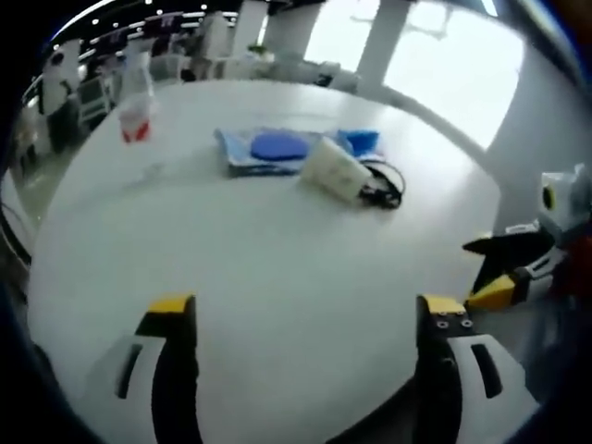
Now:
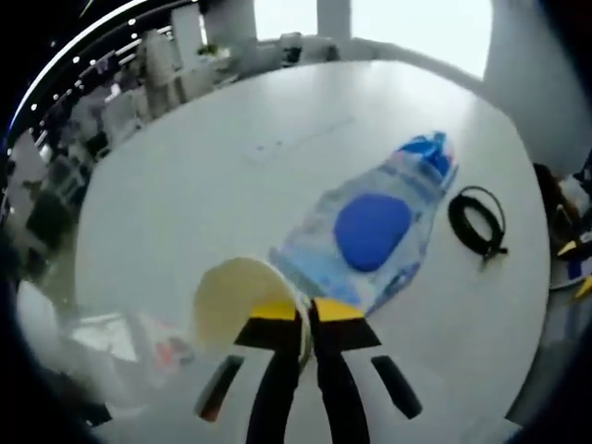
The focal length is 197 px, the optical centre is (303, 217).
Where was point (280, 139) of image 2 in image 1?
[261, 111]
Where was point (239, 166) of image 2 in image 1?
[228, 113]
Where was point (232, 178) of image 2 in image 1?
[220, 116]
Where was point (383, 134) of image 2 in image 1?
[334, 130]
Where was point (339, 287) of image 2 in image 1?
[237, 154]
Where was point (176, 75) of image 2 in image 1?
[222, 59]
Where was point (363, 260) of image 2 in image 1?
[260, 152]
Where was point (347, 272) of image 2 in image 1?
[247, 153]
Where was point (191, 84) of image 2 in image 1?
[231, 72]
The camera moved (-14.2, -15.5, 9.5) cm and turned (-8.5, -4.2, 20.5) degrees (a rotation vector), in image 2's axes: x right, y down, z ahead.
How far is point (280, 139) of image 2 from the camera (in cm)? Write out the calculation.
Match in image 1: (261, 111)
Lens distortion: too large to triangulate
Depth by eye ≈ 33.4 cm
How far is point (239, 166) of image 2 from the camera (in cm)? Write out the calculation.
Match in image 1: (228, 113)
Lens distortion: too large to triangulate
Depth by eye ≈ 29.3 cm
